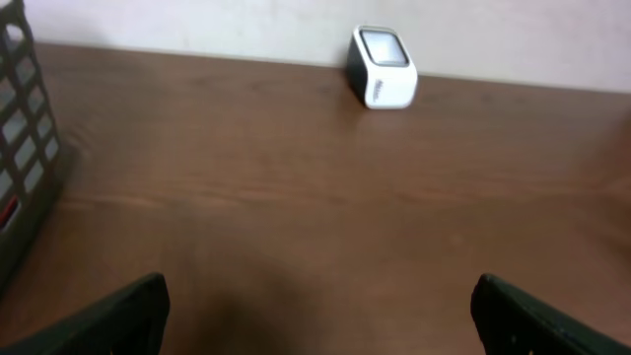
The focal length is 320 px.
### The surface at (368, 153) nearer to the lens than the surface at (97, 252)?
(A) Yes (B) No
B

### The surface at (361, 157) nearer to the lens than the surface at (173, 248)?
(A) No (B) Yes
A

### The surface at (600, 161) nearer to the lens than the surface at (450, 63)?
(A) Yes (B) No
A

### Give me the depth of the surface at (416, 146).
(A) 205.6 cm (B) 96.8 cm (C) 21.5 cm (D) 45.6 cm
D

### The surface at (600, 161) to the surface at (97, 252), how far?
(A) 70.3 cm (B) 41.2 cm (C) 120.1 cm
A

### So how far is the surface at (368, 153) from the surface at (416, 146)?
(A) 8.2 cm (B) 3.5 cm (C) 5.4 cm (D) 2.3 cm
A

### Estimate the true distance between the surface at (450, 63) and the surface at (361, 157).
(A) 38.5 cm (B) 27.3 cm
A

